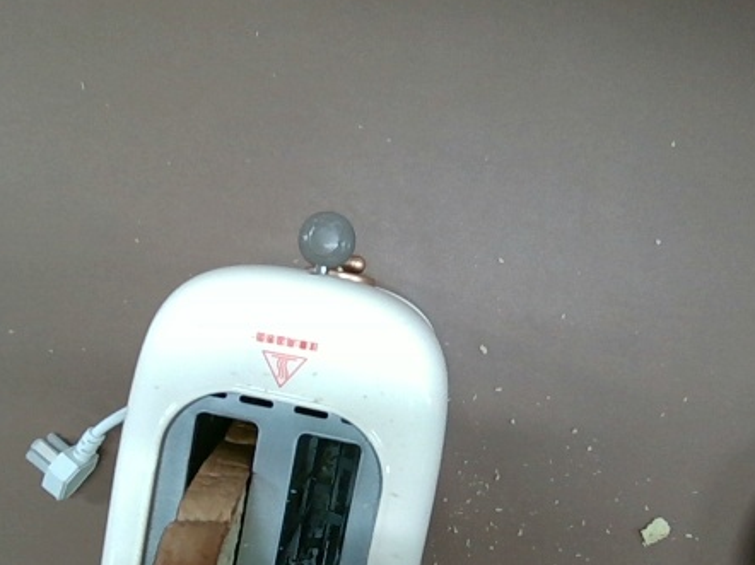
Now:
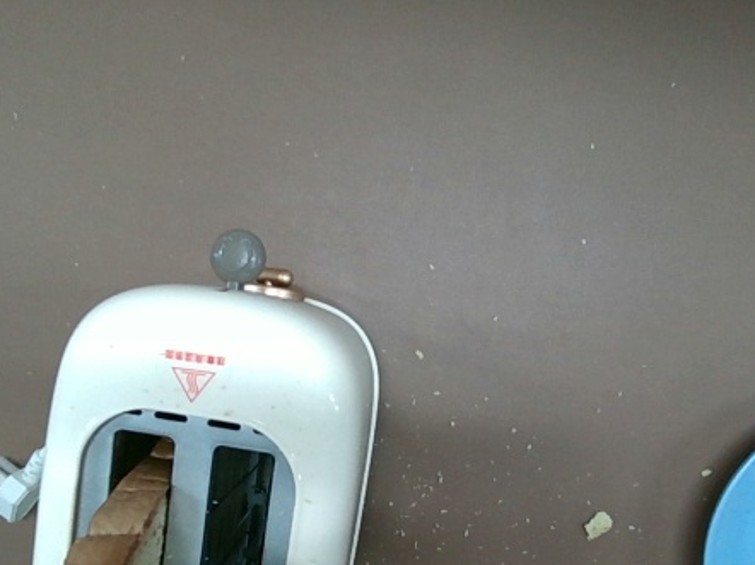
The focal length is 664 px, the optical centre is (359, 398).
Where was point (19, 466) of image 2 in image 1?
[70, 444]
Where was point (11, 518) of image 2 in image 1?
[59, 495]
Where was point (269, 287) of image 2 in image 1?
[340, 273]
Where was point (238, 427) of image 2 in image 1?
[325, 415]
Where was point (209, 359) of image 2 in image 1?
[301, 344]
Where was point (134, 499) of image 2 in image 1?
[219, 484]
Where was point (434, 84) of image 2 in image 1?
[514, 73]
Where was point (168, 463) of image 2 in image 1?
[246, 449]
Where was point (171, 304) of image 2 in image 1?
[263, 286]
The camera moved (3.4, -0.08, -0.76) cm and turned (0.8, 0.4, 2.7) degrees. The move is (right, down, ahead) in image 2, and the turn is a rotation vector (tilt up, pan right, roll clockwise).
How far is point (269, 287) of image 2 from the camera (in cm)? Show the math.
Match in image 1: (340, 273)
Lens distortion: small
With the camera's turn undone = (340, 273) rotated by (-0.8, -0.4, -2.7) degrees = (330, 284)
Shift in x = 330 − 269 = 61 px
Pixels from centre = 330 − 359 = -29 px
Depth = (focal length × move right − pixels from centre × move ahead) ÷ shift = (664 × 3.4 − (-29) × (-0.76)) ÷ 61 = (2257.6 − 22.04) ÷ 61 = 2235.56 ÷ 61 = 36.6 cm
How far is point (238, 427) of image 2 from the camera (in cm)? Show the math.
Match in image 1: (325, 415)
Lens distortion: small
With the camera's turn undone = (325, 415) rotated by (-0.8, -0.4, -2.7) degrees = (321, 426)
Shift in x = 321 − 238 = 83 px
Pixels from centre = 321 − 359 = -38 px
Depth = (focal length × move right − pixels from centre × move ahead) ÷ shift = (664 × 3.4 − (-38) × (-0.76)) ÷ 83 = (2257.6 − 28.88) ÷ 83 = 2228.72 ÷ 83 = 26.9 cm
